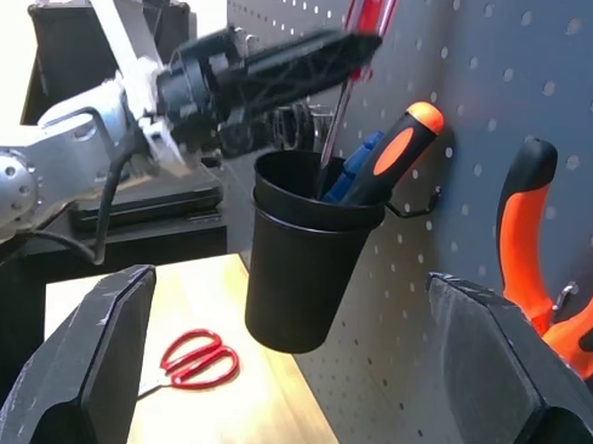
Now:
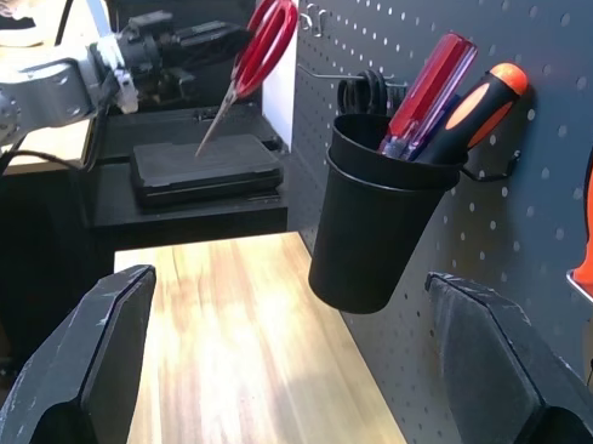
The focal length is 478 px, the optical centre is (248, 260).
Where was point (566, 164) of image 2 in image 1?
[484, 203]
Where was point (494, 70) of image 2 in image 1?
[411, 110]
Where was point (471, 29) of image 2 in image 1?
[388, 65]
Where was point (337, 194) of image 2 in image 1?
[265, 238]
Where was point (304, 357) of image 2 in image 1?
[248, 386]
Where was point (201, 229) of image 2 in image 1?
[140, 253]
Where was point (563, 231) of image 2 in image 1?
[485, 267]
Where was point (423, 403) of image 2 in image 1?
[366, 430]
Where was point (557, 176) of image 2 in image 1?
[476, 214]
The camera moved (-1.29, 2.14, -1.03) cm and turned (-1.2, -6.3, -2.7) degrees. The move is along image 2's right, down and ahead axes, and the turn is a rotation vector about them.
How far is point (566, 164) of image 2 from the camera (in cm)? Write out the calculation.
Same point in image 1: (484, 203)
Lens distortion: too large to triangulate
Estimated depth ≈ 24.4 cm
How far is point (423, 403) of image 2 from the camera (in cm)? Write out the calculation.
Same point in image 1: (366, 430)
Lens distortion: small
Corrected for the turn = (366, 430) rotated by (1.2, 6.3, 2.7) degrees = (414, 431)
Parallax in y = 431 - 403 = 28 px
Pixels from centre = 431 - 260 = 171 px
Depth = (focal length × move down - pixels from centre × move ahead) / parallax = (478 × 2.14 - 171 × (-1.03)) / 28 = (1022.92 - (-176.13)) / 28 = 1199.05 / 28 = 42.8 cm
